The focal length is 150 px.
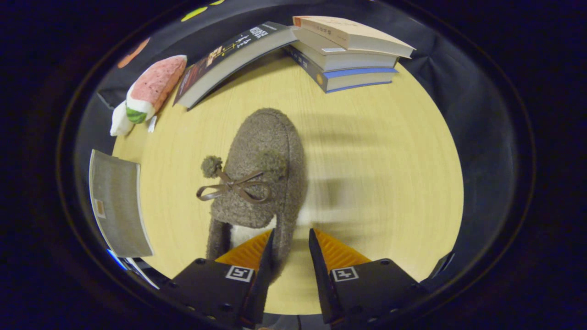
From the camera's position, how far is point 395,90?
0.669 feet

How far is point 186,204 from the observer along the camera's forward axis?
17.3 centimetres

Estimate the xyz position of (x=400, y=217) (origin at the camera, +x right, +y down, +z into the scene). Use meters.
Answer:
(0.129, 0.073, 0.142)

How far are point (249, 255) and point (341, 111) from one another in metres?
0.222

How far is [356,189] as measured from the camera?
15.9 centimetres

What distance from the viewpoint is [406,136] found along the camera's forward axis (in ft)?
0.577

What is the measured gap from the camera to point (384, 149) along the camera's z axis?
0.564 feet

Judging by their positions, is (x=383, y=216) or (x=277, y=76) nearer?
(x=383, y=216)

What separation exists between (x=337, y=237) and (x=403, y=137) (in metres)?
0.185

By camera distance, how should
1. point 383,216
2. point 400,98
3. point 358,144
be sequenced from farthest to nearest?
point 400,98 → point 358,144 → point 383,216

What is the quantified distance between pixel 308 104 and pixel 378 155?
12.7cm

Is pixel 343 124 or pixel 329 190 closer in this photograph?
pixel 329 190

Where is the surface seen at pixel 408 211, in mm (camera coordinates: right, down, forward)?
(144, 65, 143)

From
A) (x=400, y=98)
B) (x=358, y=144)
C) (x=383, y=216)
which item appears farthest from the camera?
(x=400, y=98)

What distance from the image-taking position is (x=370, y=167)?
166mm

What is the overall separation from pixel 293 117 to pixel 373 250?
22.5 centimetres

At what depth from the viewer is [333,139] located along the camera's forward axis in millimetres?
180

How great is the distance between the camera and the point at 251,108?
204 millimetres

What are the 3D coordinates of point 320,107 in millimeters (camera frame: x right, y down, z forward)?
(32, -100, 196)

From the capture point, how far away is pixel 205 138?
0.198 m

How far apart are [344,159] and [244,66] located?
0.796ft

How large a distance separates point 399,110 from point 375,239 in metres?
0.232

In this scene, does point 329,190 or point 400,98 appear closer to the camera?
point 329,190
